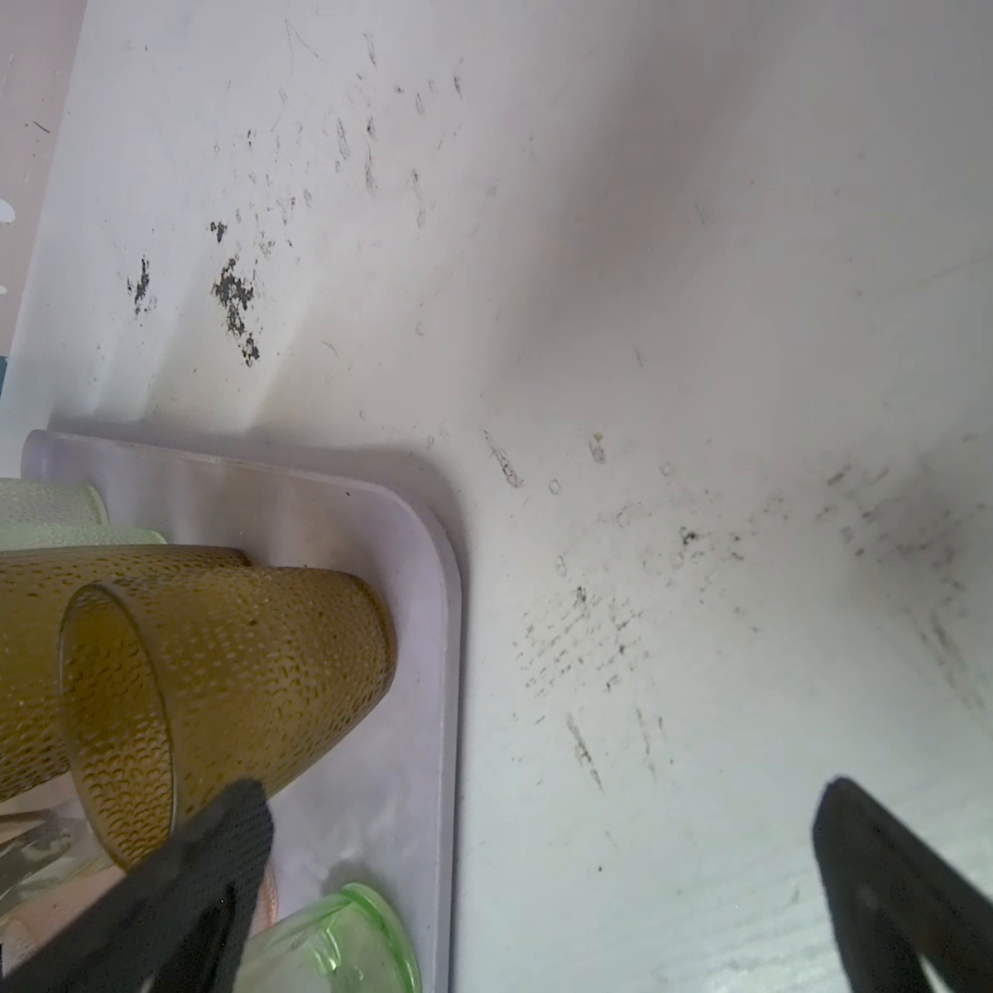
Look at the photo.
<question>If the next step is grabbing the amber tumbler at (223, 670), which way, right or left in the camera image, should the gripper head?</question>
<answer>Left</answer>
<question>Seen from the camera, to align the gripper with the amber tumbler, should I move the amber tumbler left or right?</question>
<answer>Right</answer>
